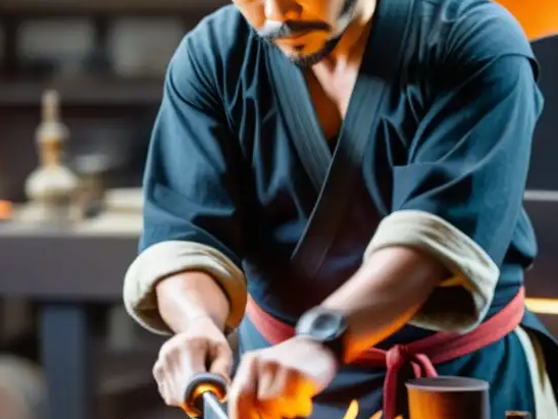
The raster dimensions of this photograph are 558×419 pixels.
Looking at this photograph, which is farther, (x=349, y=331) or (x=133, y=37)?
(x=133, y=37)

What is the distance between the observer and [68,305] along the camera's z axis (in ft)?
15.9

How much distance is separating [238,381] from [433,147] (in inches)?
20.2

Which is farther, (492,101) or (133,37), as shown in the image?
(133,37)

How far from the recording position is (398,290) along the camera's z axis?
7.17 feet

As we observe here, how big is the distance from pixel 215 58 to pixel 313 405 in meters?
0.56

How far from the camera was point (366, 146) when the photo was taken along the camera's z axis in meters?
2.35

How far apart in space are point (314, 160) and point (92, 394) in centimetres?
262

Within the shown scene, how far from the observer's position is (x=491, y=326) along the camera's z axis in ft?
8.07

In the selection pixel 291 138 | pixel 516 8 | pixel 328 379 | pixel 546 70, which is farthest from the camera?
pixel 516 8

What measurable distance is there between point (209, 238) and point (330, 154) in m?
0.22

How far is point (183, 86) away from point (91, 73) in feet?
17.3

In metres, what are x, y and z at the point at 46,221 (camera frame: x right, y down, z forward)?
(-0.72, 0.04, 4.99)

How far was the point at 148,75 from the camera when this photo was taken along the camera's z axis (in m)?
7.53

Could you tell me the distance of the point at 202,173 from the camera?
2.40m

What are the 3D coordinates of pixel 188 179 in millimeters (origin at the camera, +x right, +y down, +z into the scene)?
(-137, -45, 2412)

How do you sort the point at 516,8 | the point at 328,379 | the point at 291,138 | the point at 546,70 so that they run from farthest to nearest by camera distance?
1. the point at 516,8
2. the point at 546,70
3. the point at 291,138
4. the point at 328,379

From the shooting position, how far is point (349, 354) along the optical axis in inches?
82.6

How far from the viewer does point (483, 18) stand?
7.77 feet

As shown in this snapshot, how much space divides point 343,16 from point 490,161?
11.6 inches

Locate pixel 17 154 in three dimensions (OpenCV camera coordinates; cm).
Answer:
(-128, -27, 787)

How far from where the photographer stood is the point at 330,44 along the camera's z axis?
225 centimetres
